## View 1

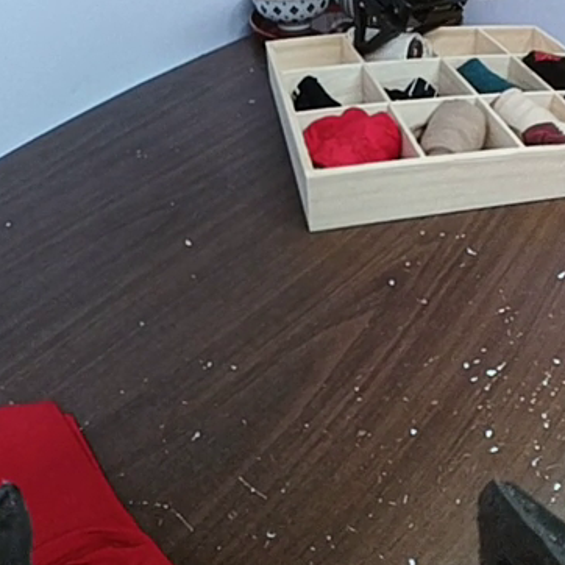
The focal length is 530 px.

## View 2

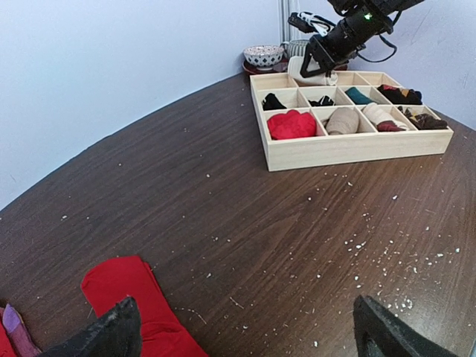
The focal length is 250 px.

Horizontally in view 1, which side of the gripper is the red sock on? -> left
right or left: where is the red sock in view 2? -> left
